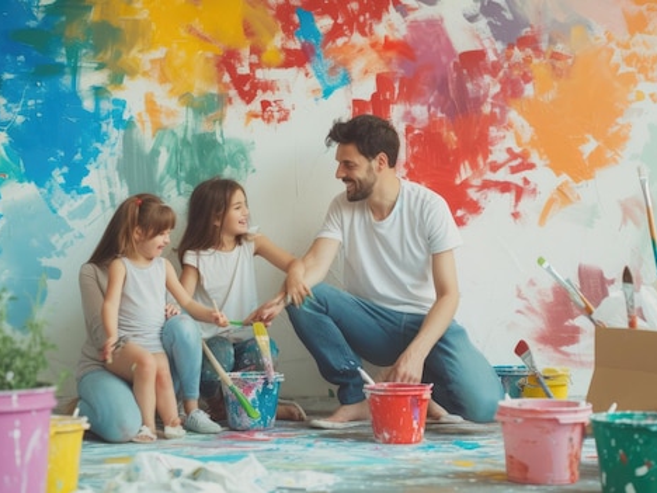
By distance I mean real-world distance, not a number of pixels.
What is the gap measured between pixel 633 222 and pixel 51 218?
6.88 feet

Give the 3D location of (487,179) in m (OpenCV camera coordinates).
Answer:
(0.58, -0.25, 3.72)

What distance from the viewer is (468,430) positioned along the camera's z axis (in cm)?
318

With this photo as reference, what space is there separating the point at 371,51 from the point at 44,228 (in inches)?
51.8

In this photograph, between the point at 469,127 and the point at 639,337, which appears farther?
the point at 469,127

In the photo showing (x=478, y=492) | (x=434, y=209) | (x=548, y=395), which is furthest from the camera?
(x=434, y=209)

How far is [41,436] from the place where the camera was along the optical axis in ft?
6.12

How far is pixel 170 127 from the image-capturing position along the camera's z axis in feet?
11.8

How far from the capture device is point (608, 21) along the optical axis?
375 centimetres

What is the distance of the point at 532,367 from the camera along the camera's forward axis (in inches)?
112

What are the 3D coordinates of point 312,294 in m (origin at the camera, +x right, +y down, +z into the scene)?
(-0.05, 0.16, 3.42)

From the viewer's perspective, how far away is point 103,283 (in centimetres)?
319

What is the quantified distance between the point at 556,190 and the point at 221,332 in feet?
4.35

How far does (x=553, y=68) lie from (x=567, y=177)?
40 centimetres

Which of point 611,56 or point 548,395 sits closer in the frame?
point 548,395

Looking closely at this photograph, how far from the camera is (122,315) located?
318 cm

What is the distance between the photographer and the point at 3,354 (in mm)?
1854

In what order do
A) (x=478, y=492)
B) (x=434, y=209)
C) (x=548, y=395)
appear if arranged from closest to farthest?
(x=478, y=492) < (x=548, y=395) < (x=434, y=209)

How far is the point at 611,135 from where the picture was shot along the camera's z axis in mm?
3752

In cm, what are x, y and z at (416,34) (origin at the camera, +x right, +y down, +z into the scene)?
(32, -77, 370)

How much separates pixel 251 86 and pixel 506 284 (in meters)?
1.17

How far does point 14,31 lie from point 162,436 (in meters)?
1.51
